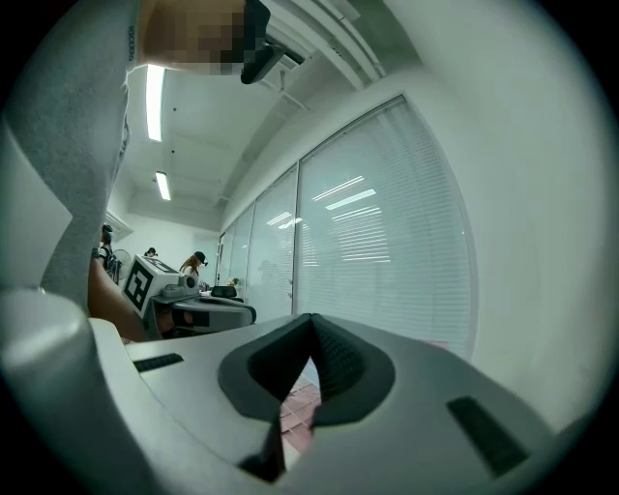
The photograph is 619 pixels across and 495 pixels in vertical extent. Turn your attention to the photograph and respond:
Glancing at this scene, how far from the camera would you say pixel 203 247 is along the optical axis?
12.240ft

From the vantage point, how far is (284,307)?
1113 millimetres

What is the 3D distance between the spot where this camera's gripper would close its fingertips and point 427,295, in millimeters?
637

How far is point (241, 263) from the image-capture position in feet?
6.907

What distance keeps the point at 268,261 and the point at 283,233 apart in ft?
1.167

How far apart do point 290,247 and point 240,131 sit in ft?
7.004

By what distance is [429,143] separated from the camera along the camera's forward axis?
513 millimetres

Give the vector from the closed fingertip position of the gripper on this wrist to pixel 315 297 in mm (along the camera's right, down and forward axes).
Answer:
(49, 284, 824)

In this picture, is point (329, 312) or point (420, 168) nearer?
point (420, 168)

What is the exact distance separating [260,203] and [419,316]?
6.556 feet

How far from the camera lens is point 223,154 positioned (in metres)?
2.275

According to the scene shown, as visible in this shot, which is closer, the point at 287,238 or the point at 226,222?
the point at 287,238

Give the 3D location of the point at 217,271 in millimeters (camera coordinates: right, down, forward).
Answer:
(-2665, 727, 3796)

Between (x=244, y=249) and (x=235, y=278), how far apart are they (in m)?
0.461

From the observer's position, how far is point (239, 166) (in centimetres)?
274.9

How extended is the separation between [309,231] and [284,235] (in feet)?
1.020

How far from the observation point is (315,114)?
1.258 metres

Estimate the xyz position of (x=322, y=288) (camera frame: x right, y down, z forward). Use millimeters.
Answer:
(83, 270, 903)

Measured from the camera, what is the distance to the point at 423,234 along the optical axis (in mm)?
537

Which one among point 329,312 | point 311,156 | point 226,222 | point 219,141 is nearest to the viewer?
point 329,312

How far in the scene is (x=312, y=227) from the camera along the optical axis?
1.057 meters

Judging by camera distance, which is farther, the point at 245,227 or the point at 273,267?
the point at 245,227

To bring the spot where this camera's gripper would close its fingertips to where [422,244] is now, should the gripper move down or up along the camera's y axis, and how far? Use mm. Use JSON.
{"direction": "up", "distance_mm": 61}

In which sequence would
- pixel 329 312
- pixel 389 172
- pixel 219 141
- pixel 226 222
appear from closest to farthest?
pixel 389 172 → pixel 329 312 → pixel 219 141 → pixel 226 222

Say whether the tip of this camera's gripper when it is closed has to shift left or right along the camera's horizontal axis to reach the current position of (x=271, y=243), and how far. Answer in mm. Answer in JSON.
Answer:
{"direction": "left", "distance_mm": 382}

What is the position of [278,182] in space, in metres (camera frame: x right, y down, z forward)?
(-0.364, -0.743, 1.602)

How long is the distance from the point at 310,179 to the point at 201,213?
4180 millimetres
